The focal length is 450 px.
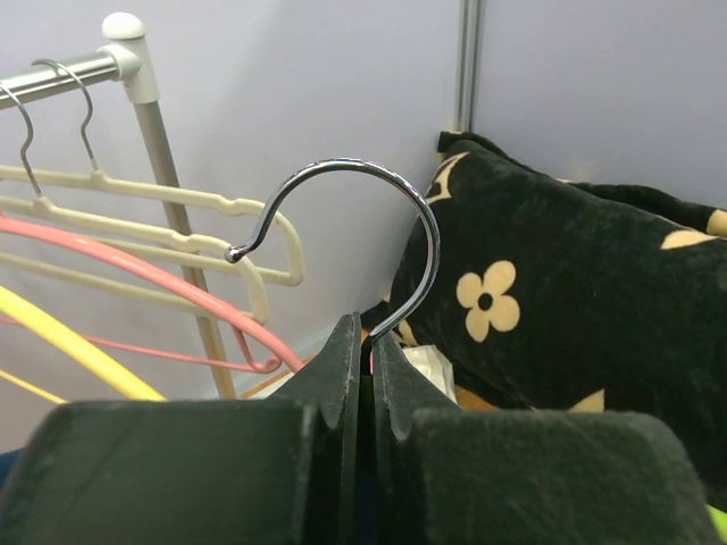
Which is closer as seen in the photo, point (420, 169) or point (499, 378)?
point (499, 378)

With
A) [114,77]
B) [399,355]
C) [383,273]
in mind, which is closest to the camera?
[399,355]

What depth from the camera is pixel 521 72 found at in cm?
72.2

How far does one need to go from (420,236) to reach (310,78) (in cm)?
29.5

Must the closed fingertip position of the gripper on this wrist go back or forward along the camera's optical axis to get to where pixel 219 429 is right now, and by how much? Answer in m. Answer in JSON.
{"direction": "back", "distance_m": 0.116}

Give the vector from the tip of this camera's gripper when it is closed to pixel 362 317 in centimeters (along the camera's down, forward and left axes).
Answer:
(6.4, 75.6, 1.5)

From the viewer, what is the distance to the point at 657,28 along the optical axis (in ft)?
1.839

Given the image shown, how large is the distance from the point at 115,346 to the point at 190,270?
216 millimetres

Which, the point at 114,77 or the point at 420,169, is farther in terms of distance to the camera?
the point at 420,169

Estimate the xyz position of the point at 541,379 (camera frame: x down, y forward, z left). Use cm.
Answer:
(13.2, 56.7, -21.9)

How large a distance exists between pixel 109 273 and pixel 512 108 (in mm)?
681

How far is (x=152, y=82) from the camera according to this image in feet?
1.202

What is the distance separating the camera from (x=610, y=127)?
25.58 inches

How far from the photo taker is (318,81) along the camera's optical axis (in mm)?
641

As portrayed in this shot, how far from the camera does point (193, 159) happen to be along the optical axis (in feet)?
1.911

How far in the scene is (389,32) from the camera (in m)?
0.674

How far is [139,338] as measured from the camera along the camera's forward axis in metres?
0.639

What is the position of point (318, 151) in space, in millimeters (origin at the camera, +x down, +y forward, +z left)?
(-195, 693, 81)

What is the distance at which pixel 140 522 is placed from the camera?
0.029 meters

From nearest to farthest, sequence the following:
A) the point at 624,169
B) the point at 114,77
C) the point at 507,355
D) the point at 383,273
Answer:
the point at 114,77 < the point at 507,355 < the point at 624,169 < the point at 383,273

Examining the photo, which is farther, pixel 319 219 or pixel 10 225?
pixel 319 219

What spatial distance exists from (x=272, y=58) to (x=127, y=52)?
0.919 feet

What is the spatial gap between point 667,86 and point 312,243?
559mm

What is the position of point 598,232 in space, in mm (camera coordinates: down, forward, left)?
(-55, 546, -282)

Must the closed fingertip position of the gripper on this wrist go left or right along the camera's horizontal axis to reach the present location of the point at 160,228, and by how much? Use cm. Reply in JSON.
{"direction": "left", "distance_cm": 13.9}

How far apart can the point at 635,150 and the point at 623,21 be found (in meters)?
0.173

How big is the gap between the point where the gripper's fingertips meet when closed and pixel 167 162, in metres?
0.345
